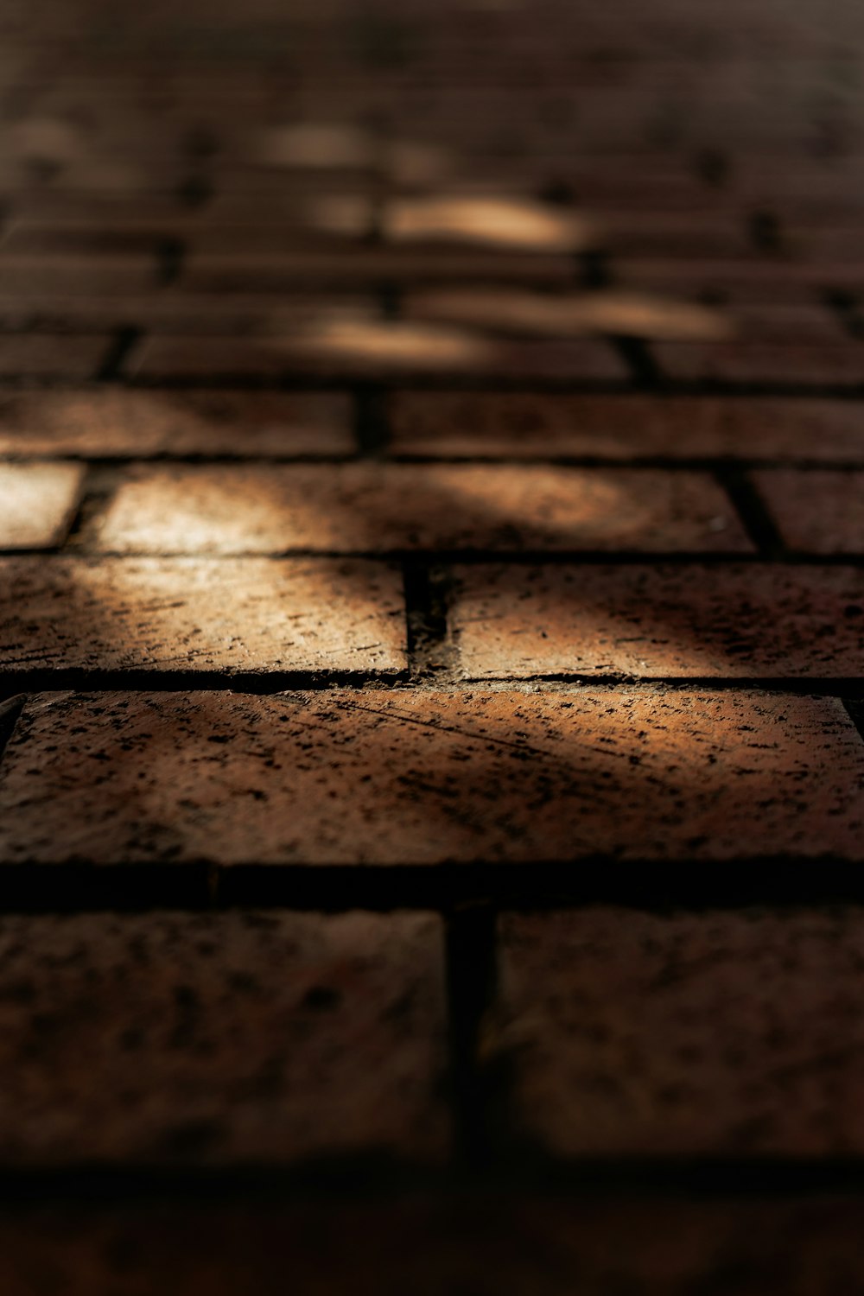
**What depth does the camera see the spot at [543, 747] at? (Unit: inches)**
13.6 inches

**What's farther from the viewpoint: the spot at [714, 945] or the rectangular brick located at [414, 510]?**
The rectangular brick located at [414, 510]

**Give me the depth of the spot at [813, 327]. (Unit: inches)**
21.3 inches

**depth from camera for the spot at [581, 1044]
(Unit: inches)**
11.5 inches

